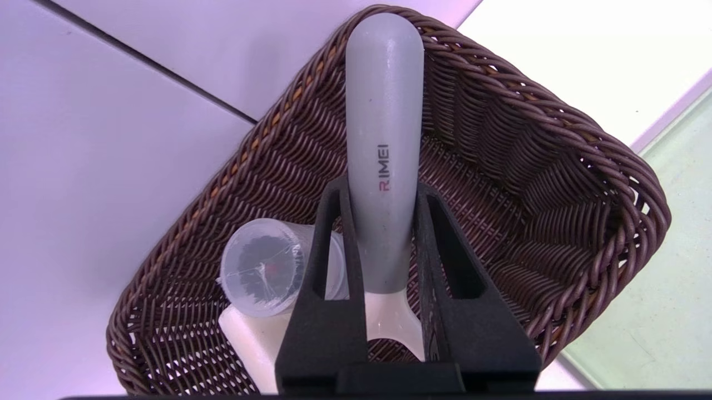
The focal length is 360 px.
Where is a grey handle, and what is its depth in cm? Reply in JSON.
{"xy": [382, 139], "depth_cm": 11.0}
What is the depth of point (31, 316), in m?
0.226
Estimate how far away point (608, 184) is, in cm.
16.2
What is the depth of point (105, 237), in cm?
21.7
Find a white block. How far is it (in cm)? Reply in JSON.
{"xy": [251, 339], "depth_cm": 24.3}
